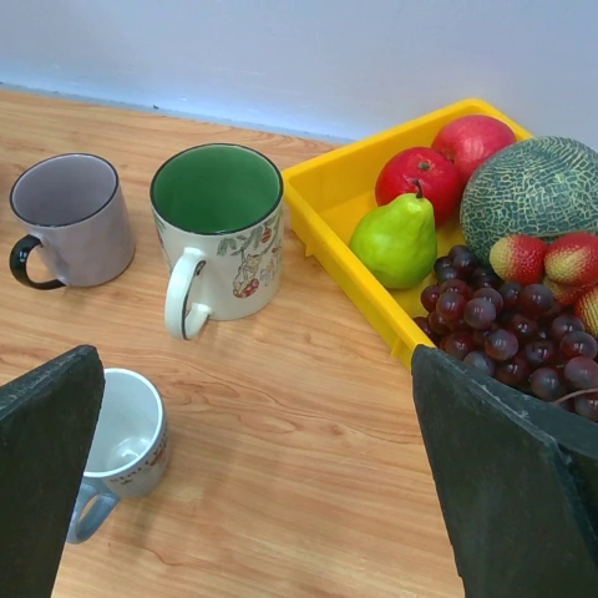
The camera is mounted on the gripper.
Operator: If this photo were rotated a quarter turn clockwise, which part would the netted melon end up in, top or bottom? Format: JSON
Robot: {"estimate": "bottom"}
Operator: If you push the netted melon sideways from its right side, as seen from the camera, does it move toward the gripper or away from the gripper? Format: JSON
Robot: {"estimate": "toward the gripper"}
Operator: If the gripper moved right, as seen from its wrist camera, would that carry it toward the green pear? Format: JSON
Robot: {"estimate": "yes"}
Operator: If this photo were placed immediately to the left of another photo, would the green pear be closer to the join than to this photo's outer edge? Format: JSON
Robot: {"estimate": "yes"}
